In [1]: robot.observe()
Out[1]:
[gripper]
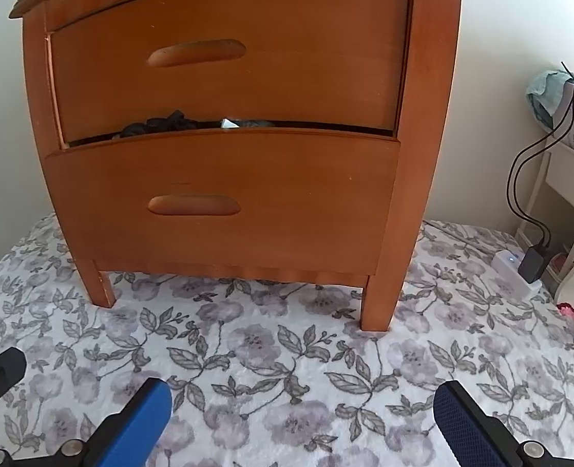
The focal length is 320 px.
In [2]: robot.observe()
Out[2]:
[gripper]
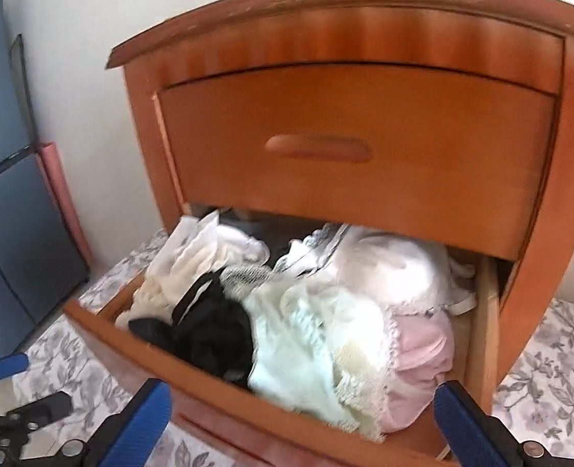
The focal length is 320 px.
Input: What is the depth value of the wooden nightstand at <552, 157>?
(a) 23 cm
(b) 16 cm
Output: (b) 16 cm
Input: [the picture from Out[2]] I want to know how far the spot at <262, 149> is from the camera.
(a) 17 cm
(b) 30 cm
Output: (b) 30 cm
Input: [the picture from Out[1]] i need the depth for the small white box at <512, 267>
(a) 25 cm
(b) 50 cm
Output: (b) 50 cm
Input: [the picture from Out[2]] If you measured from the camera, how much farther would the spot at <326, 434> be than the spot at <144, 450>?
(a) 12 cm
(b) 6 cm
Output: (b) 6 cm
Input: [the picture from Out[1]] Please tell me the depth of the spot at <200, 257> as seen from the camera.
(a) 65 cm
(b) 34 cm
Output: (b) 34 cm
